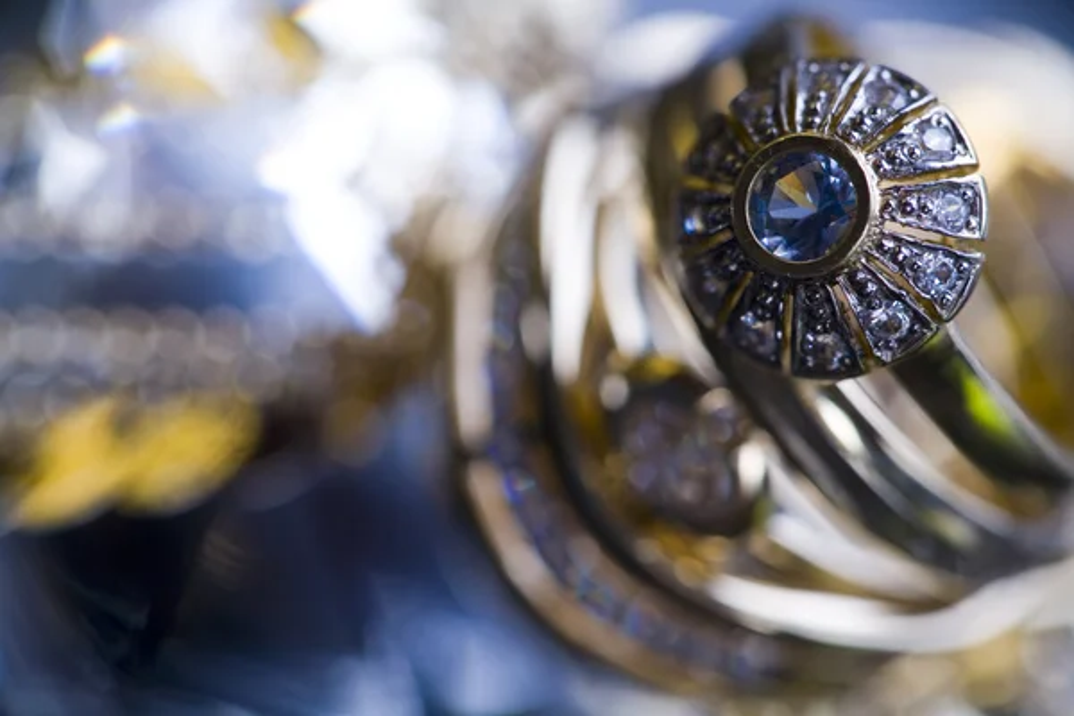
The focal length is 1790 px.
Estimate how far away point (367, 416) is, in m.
0.08
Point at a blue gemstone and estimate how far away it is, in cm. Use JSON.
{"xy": [802, 206], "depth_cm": 6.2}
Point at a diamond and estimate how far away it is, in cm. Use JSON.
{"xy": [682, 462], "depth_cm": 7.4}
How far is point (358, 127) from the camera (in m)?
0.08
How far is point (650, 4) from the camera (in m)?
0.08
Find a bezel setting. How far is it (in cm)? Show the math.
Pixel: (870, 256)
Endpoints: (749, 353), (920, 85)
Size in pixels = √((920 - 749)² + (353 - 85)²) = 318 px
True size ≈ 1.1 cm
Depth = focal length · true size / size in pixels = 1790 · 1.1 / 318 = 6.2 cm
